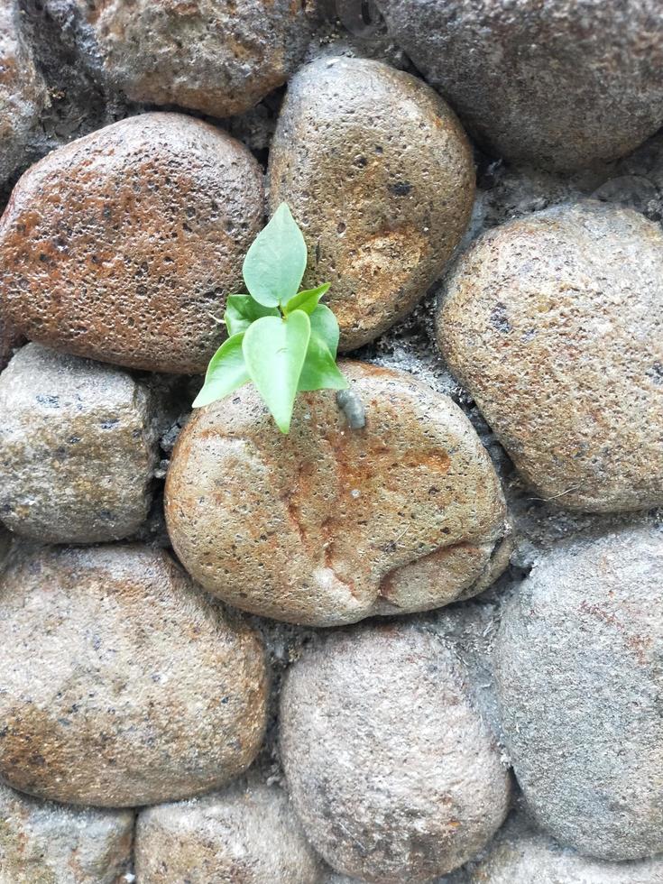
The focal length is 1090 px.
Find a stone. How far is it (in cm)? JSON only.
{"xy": [338, 502], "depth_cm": 60.6}
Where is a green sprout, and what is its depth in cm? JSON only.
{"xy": [276, 327], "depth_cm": 54.9}
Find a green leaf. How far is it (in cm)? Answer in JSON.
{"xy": [278, 361], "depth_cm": 53.6}
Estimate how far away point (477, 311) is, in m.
0.591
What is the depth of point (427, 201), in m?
0.579
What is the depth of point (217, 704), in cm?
63.3
